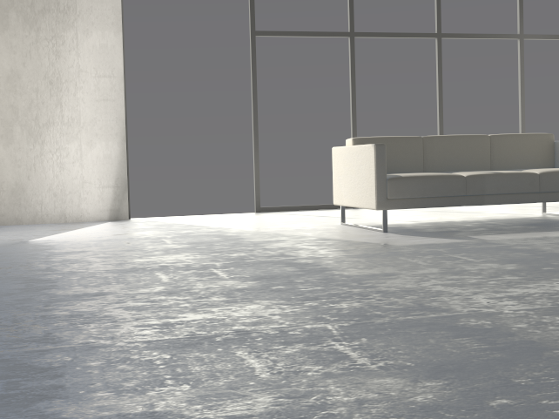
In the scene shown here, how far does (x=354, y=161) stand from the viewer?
545 cm

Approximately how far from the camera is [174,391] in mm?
1667

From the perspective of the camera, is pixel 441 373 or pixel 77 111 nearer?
pixel 441 373

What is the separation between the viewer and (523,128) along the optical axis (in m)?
8.34

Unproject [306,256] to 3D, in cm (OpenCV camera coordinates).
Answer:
(14, 24, 398)

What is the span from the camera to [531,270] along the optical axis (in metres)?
3.32

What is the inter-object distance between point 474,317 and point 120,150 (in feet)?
16.7

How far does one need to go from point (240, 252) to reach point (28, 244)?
1604 millimetres

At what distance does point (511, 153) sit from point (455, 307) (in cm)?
381

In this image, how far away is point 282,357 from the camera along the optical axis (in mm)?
1941

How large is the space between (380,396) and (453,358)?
365 mm

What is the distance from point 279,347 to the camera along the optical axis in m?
2.05

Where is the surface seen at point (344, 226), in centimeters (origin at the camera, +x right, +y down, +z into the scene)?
(47, 13, 570)

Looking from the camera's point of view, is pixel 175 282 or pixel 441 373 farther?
pixel 175 282

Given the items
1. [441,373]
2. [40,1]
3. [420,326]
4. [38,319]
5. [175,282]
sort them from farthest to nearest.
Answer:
[40,1] → [175,282] → [38,319] → [420,326] → [441,373]

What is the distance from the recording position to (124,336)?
221 centimetres

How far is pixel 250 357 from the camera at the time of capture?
1946 millimetres

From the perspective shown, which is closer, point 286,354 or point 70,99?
point 286,354

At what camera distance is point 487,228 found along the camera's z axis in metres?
5.28

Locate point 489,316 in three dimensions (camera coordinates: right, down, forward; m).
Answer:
(0.64, 0.32, 2.39)

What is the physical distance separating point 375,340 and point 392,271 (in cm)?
130

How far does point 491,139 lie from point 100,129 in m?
3.37

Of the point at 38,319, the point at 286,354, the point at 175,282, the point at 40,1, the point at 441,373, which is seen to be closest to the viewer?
the point at 441,373
